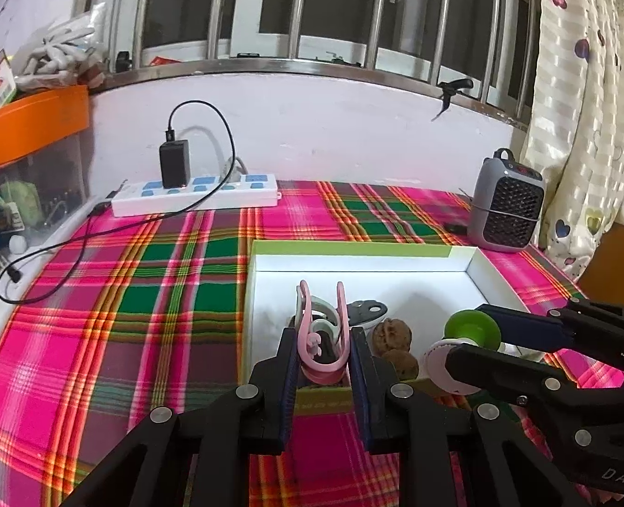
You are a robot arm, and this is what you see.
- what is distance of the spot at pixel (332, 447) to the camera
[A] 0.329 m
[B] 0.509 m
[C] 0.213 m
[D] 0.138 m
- D
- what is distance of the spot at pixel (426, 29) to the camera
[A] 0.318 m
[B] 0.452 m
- B
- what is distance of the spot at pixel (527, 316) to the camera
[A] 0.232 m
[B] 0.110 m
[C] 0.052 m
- B
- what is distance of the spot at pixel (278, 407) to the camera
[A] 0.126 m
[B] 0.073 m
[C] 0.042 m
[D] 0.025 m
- B
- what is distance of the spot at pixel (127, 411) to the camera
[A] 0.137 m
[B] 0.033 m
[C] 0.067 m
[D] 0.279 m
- A
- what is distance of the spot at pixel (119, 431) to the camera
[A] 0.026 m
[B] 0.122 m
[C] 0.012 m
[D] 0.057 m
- B
